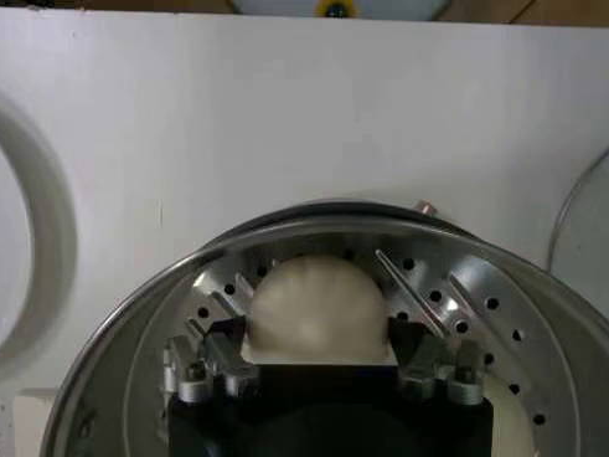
Q1. How much farther than the spot at <76, 401> is the spot at <522, 122> from the camera? Reply in plain English.
A1. 18.6 cm, approximately.

Q2. Please compute the straight-line distance between the steamed baozi at <315, 307> and the spot at <101, 65>. Reply in plain English.
A2. I'd say 31.9 cm.

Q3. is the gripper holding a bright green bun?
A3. no, the bun is off-white

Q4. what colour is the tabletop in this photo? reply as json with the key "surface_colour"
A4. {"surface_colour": "white"}

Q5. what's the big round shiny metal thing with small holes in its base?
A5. a steamer pot

